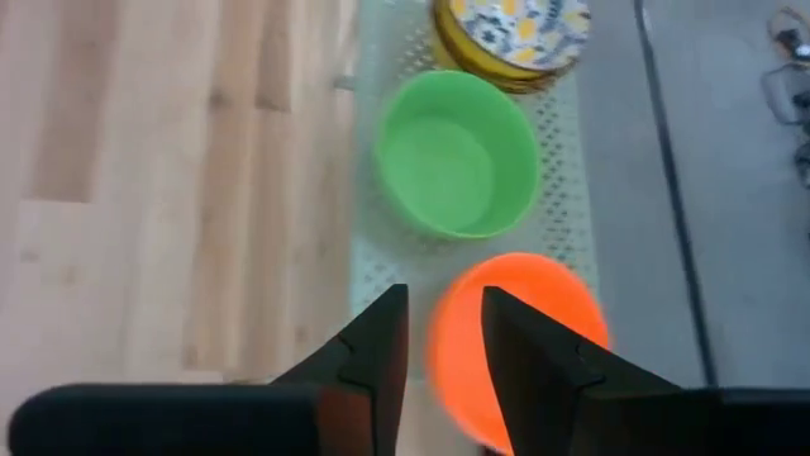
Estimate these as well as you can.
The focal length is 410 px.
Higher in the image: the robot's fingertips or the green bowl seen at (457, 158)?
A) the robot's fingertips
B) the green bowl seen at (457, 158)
B
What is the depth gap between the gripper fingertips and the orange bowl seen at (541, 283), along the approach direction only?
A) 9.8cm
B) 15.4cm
B
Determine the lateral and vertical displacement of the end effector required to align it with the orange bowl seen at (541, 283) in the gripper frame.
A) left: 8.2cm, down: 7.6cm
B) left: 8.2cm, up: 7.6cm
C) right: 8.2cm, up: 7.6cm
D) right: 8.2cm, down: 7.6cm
D
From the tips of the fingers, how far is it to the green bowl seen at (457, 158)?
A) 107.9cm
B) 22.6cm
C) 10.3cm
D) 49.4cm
B
